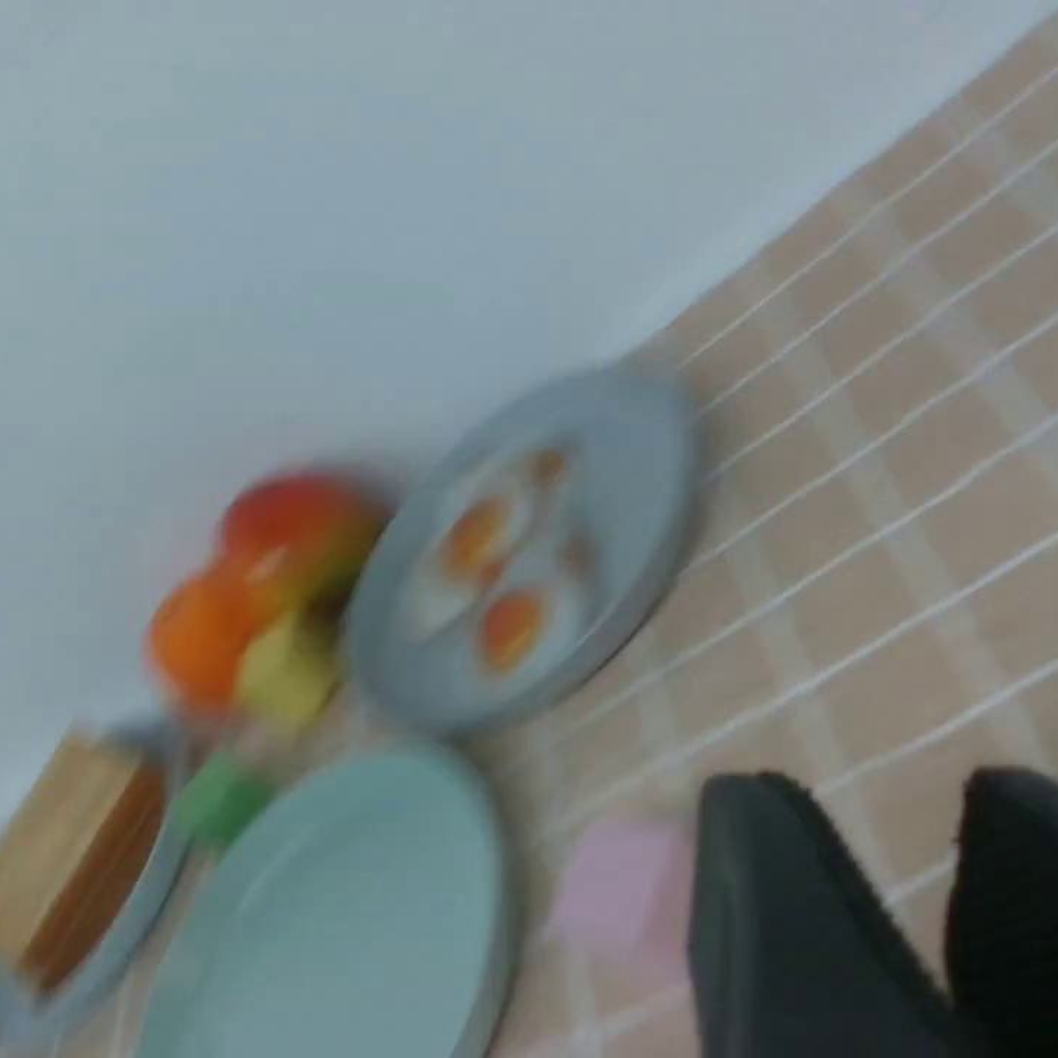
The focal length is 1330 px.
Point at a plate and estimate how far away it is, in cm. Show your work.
Pixel: (610, 416)
Edges: (375, 708), (687, 396)
Apparent size = sqrt((687 - 375)^2 + (708 - 396)^2) = 441 px
True size: about 17.8 cm
Distance from the camera = focal length * true size / apparent size = 1330 * 17.8 / 441 = 53.7 cm
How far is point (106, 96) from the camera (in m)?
0.536
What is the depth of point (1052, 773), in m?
0.324
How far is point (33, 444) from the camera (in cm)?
64.8
